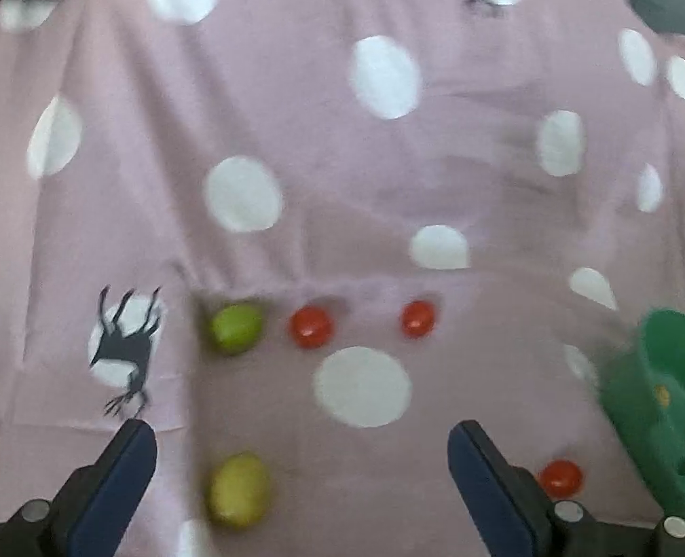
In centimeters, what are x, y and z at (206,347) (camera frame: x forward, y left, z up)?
(27.6, 9.5, -4.7)

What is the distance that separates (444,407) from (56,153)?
35.9cm

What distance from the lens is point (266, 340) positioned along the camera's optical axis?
1.005 feet

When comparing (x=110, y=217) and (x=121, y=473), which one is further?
(x=110, y=217)

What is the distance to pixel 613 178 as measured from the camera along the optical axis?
418 mm

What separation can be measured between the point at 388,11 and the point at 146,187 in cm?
24.9

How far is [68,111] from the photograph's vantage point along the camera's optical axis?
26.7 centimetres

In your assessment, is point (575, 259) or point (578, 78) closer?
point (578, 78)

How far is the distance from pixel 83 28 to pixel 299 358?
0.341m

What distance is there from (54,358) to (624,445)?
16.71 inches

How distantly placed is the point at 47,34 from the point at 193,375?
0.350 meters

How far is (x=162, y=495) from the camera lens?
0.599 feet

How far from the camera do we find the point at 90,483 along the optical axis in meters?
0.067

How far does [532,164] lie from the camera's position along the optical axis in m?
0.384

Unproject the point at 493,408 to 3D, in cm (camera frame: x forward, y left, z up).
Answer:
(28.4, -11.3, -9.4)

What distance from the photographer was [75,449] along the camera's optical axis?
206mm

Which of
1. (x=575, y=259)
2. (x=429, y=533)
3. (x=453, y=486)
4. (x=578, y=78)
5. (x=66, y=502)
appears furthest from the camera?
(x=575, y=259)

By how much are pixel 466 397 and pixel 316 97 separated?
268 mm

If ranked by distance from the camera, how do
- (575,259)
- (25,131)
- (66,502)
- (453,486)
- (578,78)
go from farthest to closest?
(575,259) → (578,78) → (25,131) → (453,486) → (66,502)

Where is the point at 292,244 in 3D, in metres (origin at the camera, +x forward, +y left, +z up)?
(0.335, 0.040, 0.028)

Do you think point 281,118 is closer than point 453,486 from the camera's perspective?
No

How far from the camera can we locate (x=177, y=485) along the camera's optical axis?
0.180 meters

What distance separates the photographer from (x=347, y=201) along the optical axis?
381 millimetres
